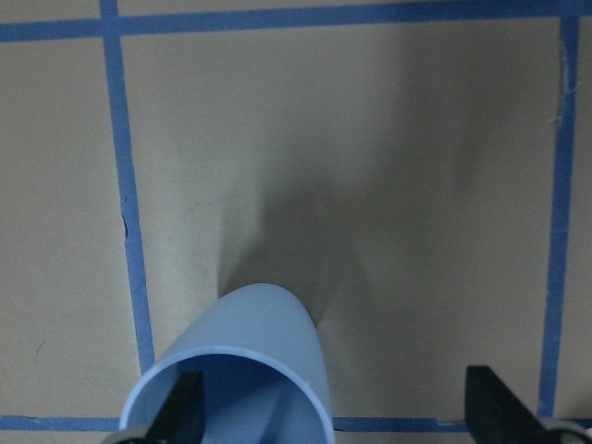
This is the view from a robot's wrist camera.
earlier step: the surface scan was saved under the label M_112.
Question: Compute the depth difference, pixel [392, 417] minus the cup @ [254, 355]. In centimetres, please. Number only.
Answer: 10.0

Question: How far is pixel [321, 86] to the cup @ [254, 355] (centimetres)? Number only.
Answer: 12.9

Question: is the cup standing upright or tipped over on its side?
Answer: it's lying tipped over on its side.

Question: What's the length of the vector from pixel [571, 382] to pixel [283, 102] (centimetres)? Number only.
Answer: 21.4

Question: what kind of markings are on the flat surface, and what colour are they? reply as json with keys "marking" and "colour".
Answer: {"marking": "straight lines forming a grid", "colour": "blue"}

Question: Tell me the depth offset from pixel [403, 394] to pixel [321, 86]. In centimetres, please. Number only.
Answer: -3.4

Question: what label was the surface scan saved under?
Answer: it was M_112

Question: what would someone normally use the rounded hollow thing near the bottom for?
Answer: it looks like a cup, so it's normally used for holding drinks.

